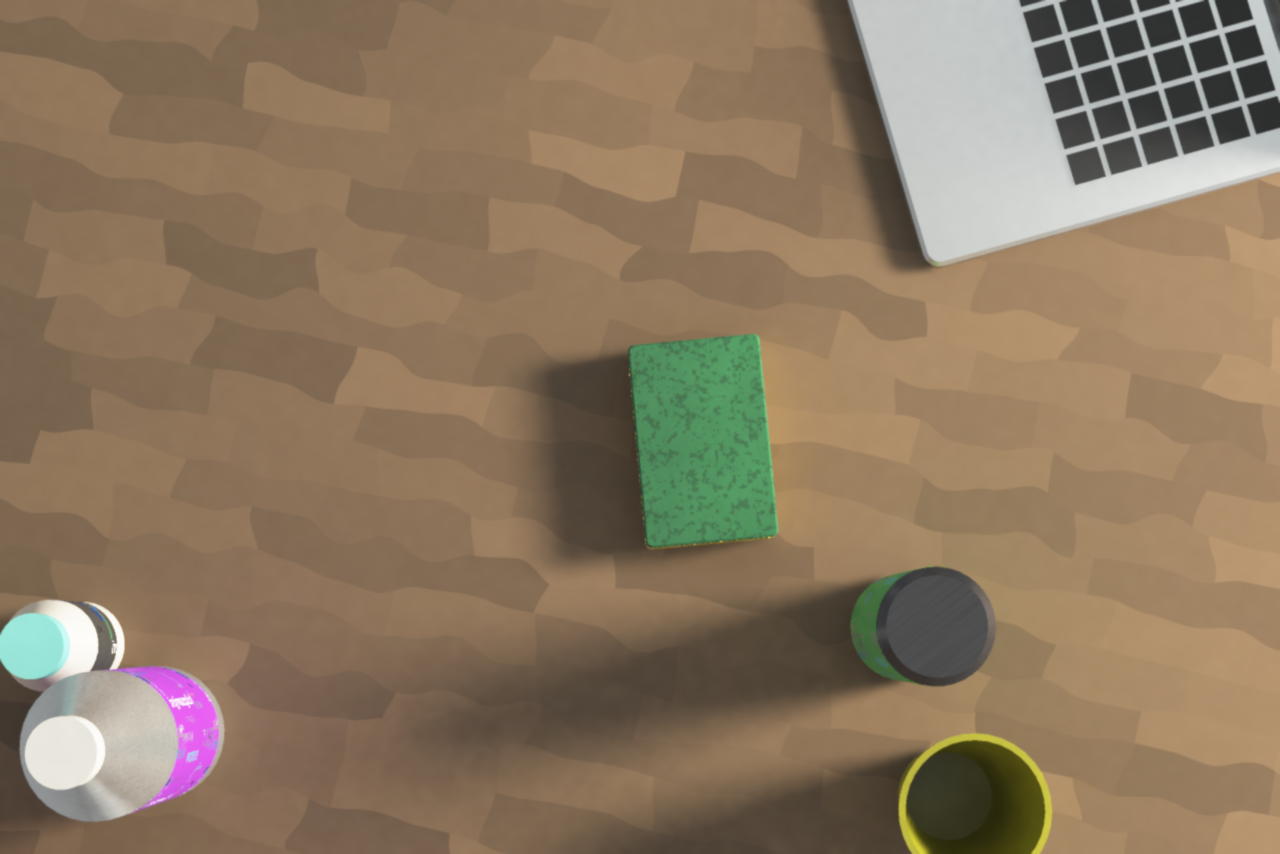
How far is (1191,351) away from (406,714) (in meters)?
0.43

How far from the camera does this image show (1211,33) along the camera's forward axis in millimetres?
1164

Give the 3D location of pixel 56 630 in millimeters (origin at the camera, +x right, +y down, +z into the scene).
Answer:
(-267, 93, 1055)

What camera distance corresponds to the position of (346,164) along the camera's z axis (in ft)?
3.84

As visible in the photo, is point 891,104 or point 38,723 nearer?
point 38,723

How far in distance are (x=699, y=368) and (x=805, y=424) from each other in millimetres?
66

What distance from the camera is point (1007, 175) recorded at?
1157 mm

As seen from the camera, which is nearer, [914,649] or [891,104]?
[914,649]

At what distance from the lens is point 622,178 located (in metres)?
1.17

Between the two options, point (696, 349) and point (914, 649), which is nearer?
point (914, 649)

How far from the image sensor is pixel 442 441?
115.7cm

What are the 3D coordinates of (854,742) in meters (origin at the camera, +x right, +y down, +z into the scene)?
(0.107, 0.157, 1.144)

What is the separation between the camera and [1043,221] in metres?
1.16

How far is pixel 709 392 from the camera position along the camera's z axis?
113.2 centimetres

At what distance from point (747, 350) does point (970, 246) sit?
126mm

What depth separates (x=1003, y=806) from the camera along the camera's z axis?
3.659 feet

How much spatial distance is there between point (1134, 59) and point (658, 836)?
45.7cm
